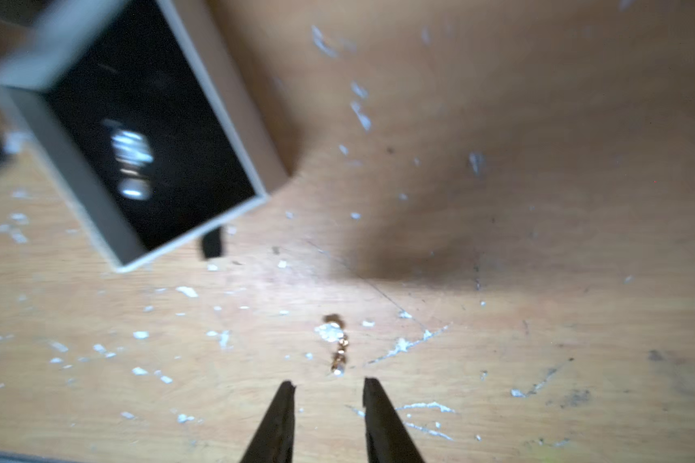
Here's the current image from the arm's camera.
Determine if the end effector, advanced 2 centimetres along its pointing direction, would still be short of the earring seen at column 132, row 152. Answer: Yes
Could you tell me how far to the left or right the earring seen at column 132, row 152 is from the fingers? Answer in a sentence. Answer: The horizontal offset in the image from the tool tip to the earring seen at column 132, row 152 is 7.4 centimetres to the left.
Gripper-frame vertical error to the earring seen at column 132, row 152? Answer in a sentence. Answer: In the gripper frame, the vertical correction needed to align with the earring seen at column 132, row 152 is 6.9 centimetres up.
